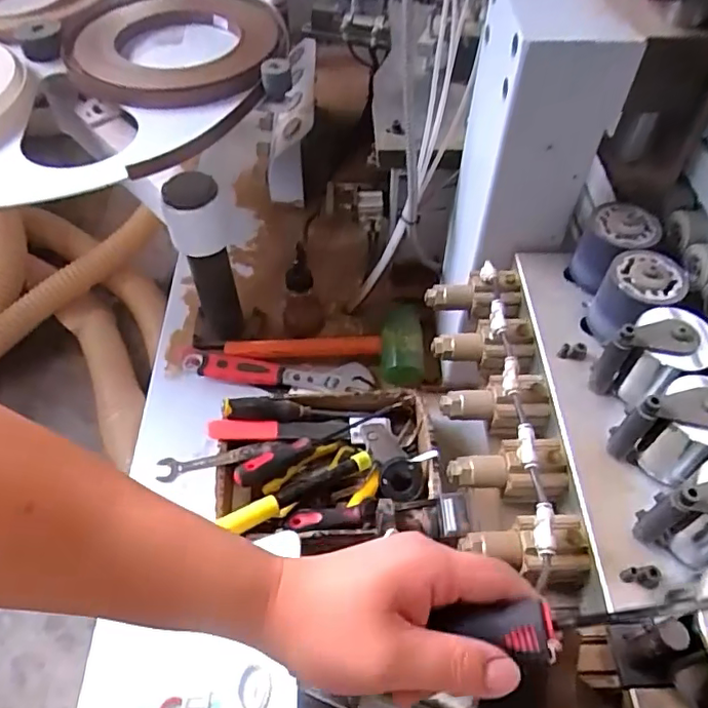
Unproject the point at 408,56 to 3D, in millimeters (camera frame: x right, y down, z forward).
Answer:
(82, -446, 869)

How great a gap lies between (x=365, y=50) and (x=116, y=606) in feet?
3.668

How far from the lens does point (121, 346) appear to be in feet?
5.530

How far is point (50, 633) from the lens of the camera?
123.1 cm

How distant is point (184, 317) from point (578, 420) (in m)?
0.713

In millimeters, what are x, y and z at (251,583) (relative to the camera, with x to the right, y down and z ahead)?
(-52, 117, 295)

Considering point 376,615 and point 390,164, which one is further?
point 390,164

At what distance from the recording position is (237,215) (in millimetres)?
1155

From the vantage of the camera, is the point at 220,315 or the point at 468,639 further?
the point at 220,315

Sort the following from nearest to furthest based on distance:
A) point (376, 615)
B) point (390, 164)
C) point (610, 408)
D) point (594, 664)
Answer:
point (376, 615), point (594, 664), point (610, 408), point (390, 164)

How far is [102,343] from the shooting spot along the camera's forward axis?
5.516ft

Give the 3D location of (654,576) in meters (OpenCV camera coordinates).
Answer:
(0.235, 0.174, 0.452)

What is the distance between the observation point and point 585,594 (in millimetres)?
498

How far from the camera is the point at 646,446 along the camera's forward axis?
504mm

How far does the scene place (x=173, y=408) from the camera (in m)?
0.959

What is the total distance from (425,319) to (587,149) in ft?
1.565

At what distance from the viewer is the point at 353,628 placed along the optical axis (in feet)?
0.919

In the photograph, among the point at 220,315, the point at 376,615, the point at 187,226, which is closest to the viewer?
the point at 376,615

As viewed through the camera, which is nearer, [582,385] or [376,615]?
[376,615]

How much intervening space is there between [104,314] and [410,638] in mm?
1652

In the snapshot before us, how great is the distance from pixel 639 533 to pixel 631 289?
221mm

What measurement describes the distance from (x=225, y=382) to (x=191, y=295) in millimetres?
227

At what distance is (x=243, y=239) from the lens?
1.131 m
